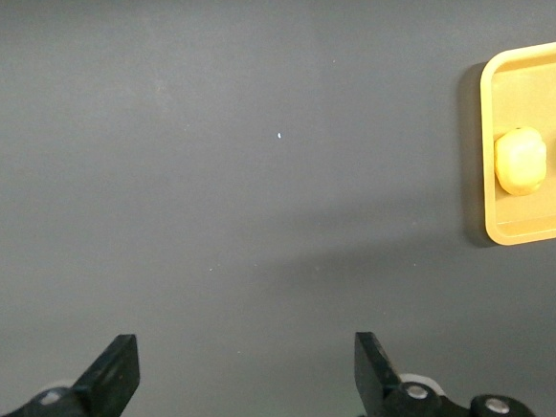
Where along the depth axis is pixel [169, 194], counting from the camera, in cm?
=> 52.6 cm.
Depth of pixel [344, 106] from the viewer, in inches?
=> 20.2 in.
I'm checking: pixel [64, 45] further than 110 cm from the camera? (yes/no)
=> No.
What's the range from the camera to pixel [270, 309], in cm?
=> 56.6 cm.
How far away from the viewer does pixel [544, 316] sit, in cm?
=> 58.6 cm.
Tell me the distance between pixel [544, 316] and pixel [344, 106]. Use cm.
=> 45.9 cm.
